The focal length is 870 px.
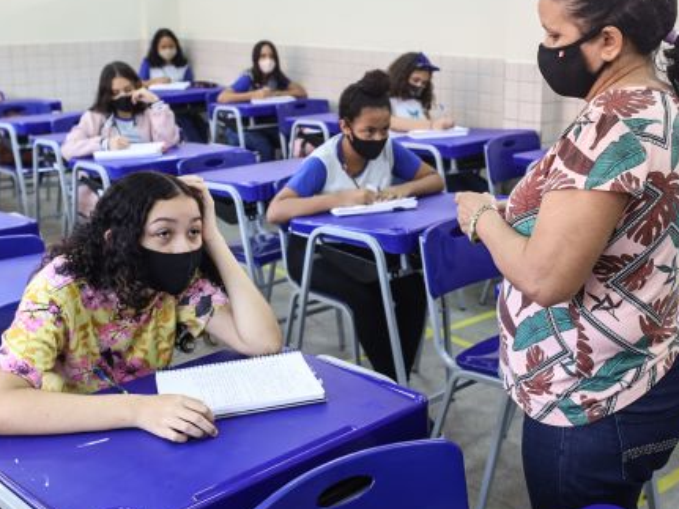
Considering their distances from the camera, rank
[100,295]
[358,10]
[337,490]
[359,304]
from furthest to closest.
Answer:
1. [358,10]
2. [359,304]
3. [100,295]
4. [337,490]

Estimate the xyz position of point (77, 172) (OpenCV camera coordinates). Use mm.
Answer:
(-1288, -408, 4385)

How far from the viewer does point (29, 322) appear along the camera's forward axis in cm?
167

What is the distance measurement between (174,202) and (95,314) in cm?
27

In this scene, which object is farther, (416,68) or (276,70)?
(276,70)

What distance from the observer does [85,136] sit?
4838mm

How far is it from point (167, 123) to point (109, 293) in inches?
130

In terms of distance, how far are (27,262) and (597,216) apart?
189 centimetres

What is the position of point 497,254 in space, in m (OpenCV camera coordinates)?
(0.24, 0.00, 1.33)

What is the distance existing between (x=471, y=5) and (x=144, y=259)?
4.14m

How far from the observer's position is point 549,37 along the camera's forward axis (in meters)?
1.31

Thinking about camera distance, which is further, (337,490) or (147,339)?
(147,339)

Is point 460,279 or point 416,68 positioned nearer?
point 460,279

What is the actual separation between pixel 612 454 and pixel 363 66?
5162 millimetres

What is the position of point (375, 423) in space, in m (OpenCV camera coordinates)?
(0.06, 0.28, 1.47)

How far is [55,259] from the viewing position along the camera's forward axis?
1.80 m

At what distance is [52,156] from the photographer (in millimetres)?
5743

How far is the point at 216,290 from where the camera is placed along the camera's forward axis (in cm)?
195

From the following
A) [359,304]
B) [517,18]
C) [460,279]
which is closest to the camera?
[460,279]

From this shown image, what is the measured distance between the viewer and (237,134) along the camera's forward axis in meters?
6.19

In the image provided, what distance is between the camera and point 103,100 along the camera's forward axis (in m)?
4.90

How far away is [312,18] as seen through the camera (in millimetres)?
6635

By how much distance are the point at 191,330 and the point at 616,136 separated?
1099mm
